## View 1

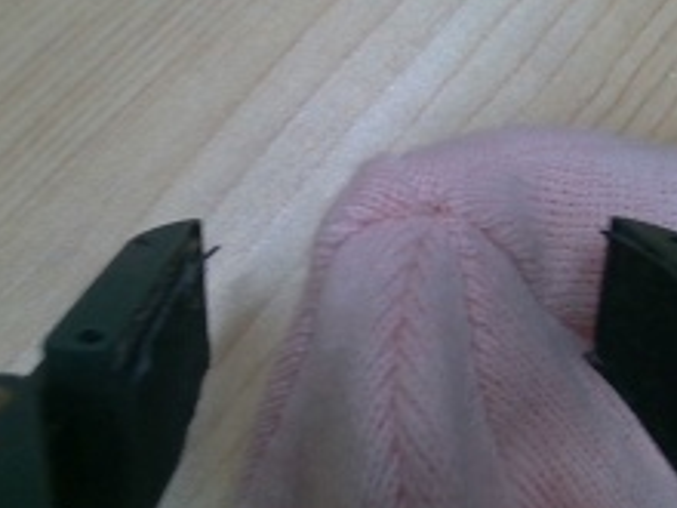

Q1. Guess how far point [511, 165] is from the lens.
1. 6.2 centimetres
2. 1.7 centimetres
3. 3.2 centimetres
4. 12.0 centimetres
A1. 4

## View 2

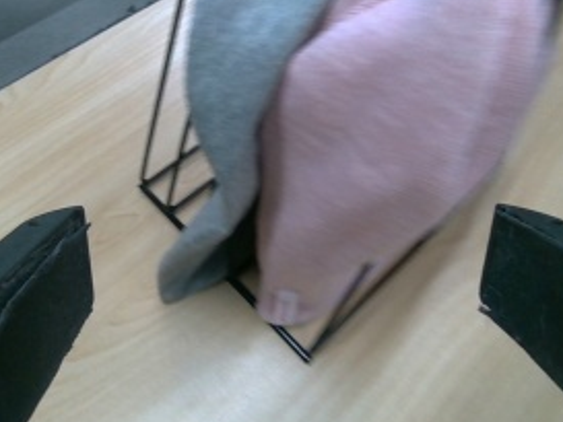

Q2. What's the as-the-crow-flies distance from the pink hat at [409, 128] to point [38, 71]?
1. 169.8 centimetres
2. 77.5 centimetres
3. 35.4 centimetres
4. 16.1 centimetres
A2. 3

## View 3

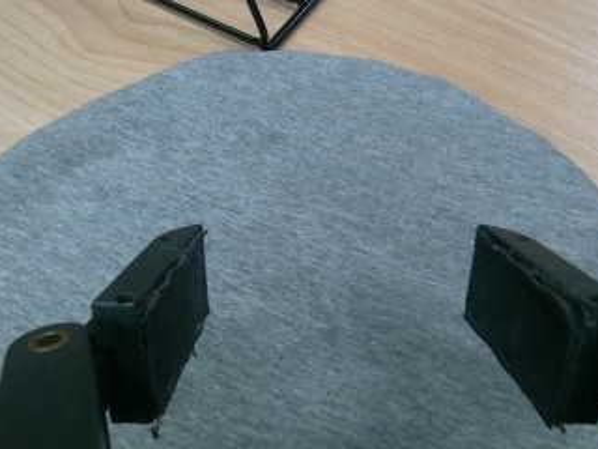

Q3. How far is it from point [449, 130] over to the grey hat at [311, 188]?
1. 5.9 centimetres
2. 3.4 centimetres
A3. 1

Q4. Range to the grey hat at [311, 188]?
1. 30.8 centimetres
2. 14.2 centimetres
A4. 2

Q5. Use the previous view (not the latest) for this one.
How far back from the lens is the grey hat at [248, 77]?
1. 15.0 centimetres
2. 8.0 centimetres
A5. 1

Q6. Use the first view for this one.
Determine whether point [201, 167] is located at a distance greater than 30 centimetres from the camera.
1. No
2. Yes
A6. 1

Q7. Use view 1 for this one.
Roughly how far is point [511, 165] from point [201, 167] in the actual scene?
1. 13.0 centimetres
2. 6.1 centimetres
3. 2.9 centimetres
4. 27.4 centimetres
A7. 2

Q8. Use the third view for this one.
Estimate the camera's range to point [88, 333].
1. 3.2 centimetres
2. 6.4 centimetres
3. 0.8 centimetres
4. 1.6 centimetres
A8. 2

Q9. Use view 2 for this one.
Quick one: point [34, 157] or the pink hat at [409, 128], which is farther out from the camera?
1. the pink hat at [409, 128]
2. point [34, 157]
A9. 2

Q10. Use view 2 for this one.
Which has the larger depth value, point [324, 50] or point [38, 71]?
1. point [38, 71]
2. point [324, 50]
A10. 1

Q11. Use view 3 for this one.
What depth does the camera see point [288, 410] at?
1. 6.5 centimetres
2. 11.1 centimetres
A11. 2

